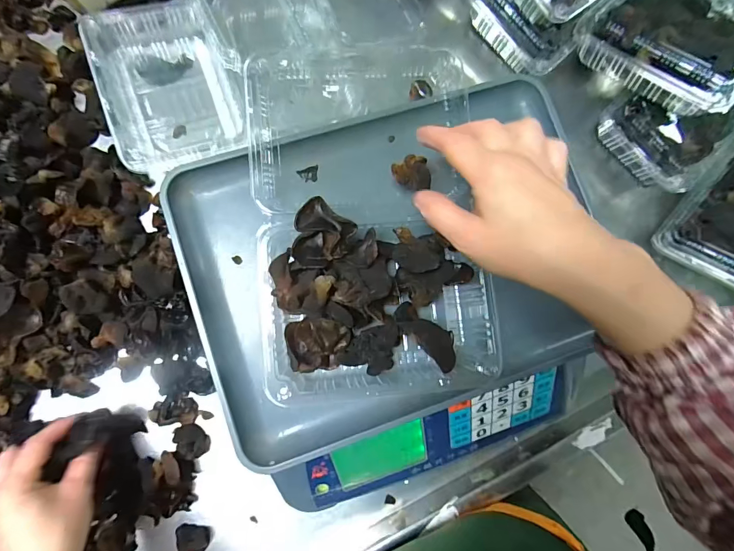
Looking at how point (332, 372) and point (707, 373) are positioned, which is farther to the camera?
point (332, 372)

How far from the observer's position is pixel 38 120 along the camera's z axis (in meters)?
0.381

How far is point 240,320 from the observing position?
0.301 meters

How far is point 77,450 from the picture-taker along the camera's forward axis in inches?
12.53

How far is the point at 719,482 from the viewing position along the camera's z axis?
0.636 ft

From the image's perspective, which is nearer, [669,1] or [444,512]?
[444,512]

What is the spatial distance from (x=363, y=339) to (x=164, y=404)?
24.5 cm

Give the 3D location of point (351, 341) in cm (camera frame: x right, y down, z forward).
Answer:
(-1.3, 5.0, 29.5)

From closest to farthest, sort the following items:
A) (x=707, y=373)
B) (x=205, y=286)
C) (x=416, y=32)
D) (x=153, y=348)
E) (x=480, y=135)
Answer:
(x=707, y=373) → (x=480, y=135) → (x=205, y=286) → (x=153, y=348) → (x=416, y=32)

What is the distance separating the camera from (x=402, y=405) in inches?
12.24

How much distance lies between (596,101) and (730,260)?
0.772 feet

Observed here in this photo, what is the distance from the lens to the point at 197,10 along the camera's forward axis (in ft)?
1.388

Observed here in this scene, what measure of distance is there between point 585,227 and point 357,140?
0.656 ft

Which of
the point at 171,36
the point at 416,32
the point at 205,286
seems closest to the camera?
the point at 205,286

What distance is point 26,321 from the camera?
361 millimetres

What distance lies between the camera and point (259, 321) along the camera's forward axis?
0.307 m

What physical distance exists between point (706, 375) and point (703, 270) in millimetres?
348

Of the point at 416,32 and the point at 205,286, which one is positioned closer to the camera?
the point at 205,286

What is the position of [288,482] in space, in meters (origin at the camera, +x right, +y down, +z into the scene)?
(-0.074, 0.192, 0.360)

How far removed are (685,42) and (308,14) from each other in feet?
1.326

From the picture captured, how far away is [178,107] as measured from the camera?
43.5cm

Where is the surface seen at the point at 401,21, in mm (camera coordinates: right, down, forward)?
(41, -320, 491)

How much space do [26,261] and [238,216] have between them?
0.239 metres
